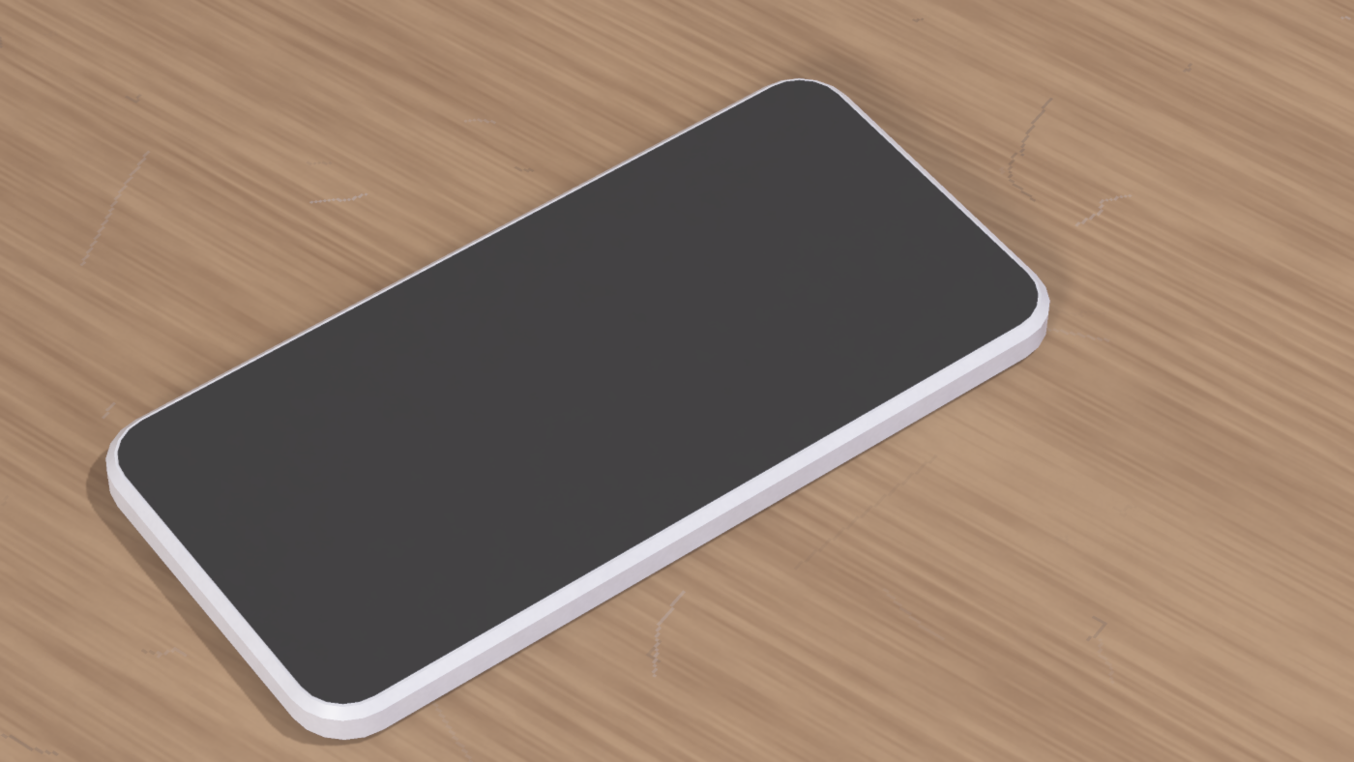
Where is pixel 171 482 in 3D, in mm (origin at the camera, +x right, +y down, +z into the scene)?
(-81, 16, 660)

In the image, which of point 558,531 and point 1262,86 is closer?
point 558,531

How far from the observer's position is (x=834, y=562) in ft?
2.167

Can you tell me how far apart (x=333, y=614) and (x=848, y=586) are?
3.24 inches

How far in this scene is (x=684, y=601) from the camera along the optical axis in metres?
0.655

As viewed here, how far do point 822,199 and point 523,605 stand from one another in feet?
0.327

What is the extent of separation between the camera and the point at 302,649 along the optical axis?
638 mm

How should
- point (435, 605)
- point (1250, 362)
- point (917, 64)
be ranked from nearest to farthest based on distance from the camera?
point (435, 605), point (1250, 362), point (917, 64)

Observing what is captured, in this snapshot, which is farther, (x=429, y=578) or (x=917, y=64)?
(x=917, y=64)

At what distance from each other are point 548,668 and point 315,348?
0.234 feet

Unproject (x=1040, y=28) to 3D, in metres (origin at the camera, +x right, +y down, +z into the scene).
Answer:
(0.065, -0.063, 0.739)

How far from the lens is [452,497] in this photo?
25.90 inches

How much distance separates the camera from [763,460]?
0.663 metres

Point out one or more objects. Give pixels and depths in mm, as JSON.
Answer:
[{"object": "phone", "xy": [571, 403], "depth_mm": 671}]

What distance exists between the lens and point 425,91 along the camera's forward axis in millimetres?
728

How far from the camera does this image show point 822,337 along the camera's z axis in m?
0.680

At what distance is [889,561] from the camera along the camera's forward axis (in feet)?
2.168

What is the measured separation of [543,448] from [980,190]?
99 millimetres
